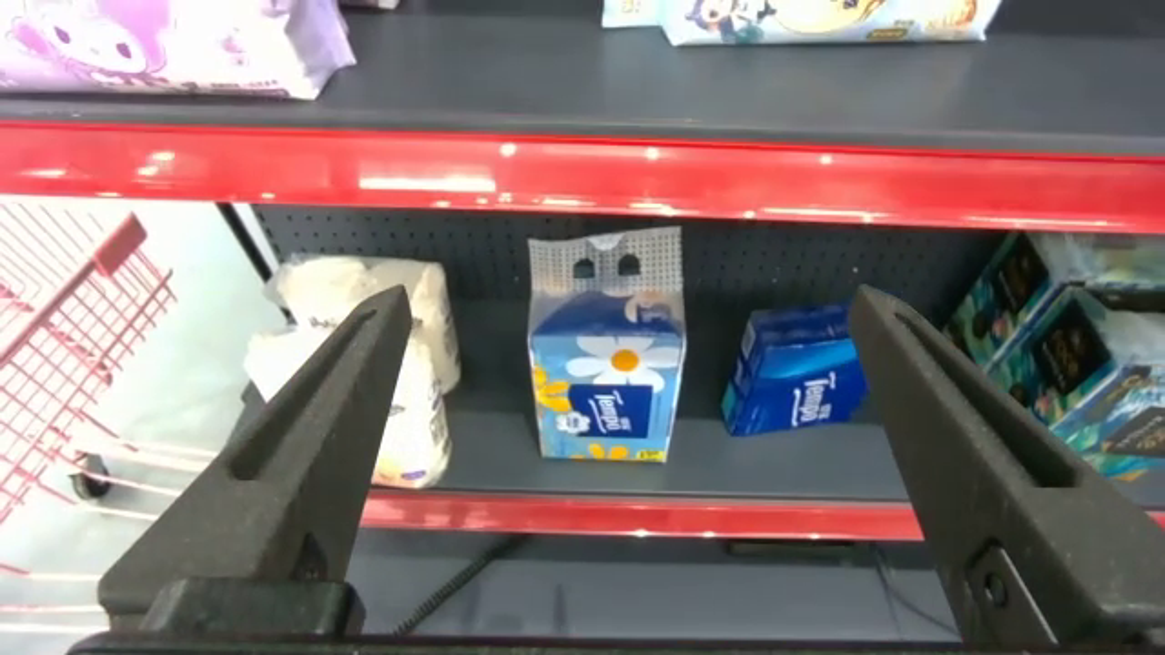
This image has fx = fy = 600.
The camera is separated from the dark blue pack by 58 centimetres.
The width across the blue tissue box works out to 13 centimetres.
